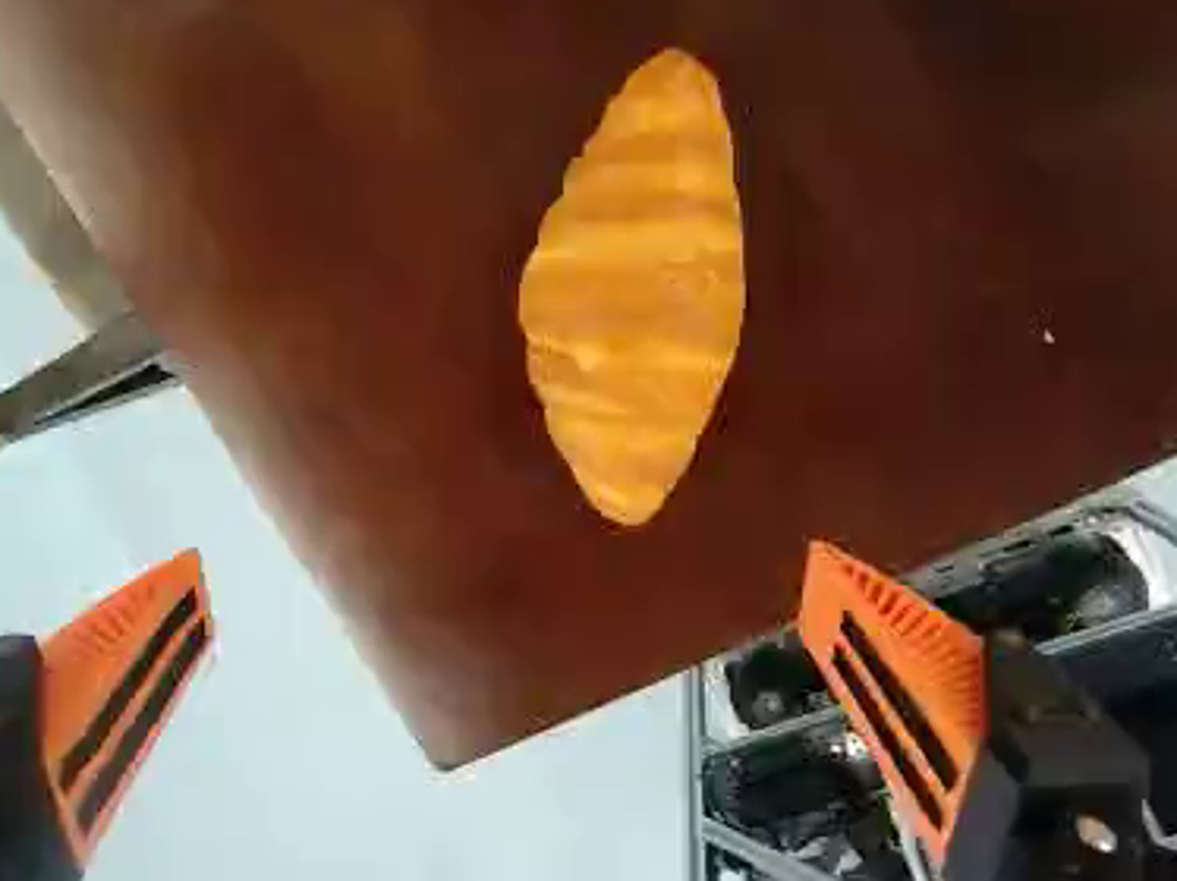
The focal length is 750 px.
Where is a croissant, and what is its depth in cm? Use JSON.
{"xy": [640, 294], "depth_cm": 21.3}
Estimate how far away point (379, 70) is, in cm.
26.0
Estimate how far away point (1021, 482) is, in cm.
24.1
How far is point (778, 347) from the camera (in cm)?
24.9
